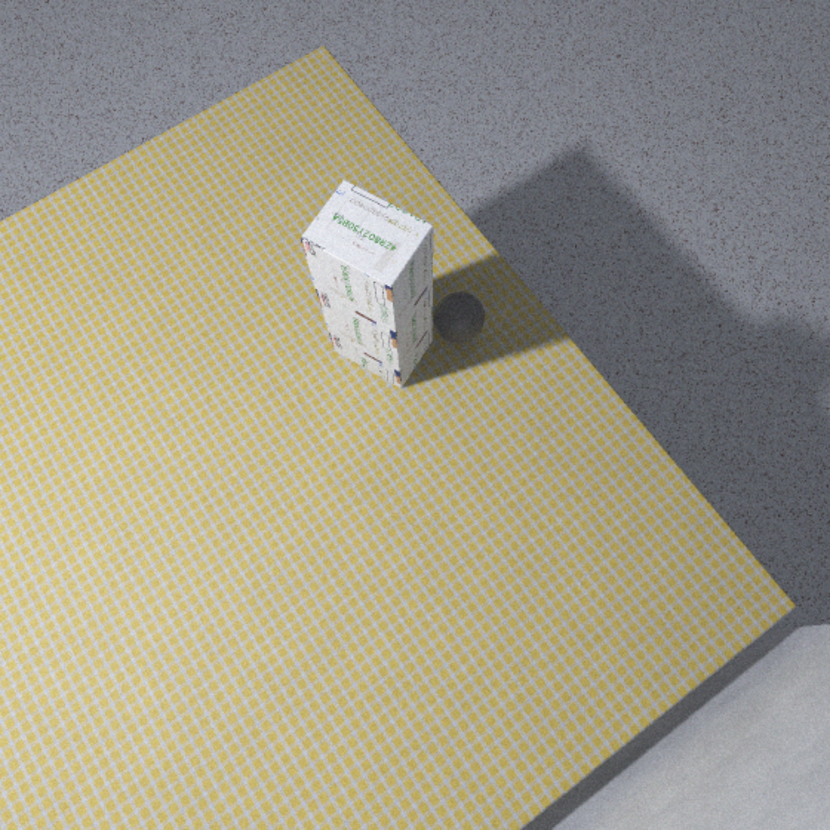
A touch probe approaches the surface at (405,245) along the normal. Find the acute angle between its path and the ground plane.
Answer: 90 degrees
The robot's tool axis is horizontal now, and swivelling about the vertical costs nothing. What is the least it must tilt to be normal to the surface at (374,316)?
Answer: 0 degrees
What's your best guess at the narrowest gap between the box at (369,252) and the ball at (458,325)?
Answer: 0.005m
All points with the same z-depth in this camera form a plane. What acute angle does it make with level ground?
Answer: 19 degrees
